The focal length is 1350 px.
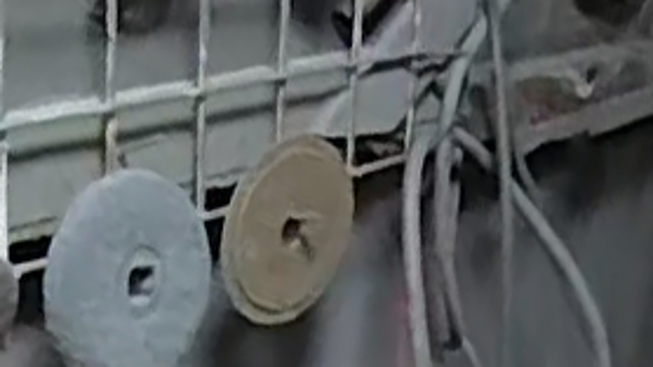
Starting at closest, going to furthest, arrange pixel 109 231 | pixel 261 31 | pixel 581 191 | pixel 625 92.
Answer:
pixel 109 231 < pixel 261 31 < pixel 625 92 < pixel 581 191

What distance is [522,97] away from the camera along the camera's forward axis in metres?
0.901

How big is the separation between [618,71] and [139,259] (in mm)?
555

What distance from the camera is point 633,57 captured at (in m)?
1.015

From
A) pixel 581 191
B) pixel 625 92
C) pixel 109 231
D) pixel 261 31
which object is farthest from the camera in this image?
pixel 581 191

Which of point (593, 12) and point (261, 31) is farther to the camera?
point (593, 12)

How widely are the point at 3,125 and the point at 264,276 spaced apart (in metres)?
0.168

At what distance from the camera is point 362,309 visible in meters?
0.749

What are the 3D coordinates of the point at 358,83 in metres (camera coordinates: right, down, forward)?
(0.015, -0.048, 0.647)

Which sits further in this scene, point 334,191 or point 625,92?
point 625,92

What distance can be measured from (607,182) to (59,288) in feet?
2.285

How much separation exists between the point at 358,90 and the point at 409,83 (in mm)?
38

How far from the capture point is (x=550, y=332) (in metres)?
1.053

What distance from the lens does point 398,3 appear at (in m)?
0.670

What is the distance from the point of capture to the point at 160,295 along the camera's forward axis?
0.533m

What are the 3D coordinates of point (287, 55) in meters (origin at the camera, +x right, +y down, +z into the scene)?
(-0.018, -0.058, 0.614)

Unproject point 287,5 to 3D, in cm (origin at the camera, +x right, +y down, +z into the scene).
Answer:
(-1.7, -7.8, 59.9)

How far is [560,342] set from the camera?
106.1cm

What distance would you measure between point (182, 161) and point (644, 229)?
2.387ft

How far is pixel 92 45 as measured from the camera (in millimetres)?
533

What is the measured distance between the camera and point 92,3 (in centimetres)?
52.4

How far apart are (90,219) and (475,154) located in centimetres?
28.4
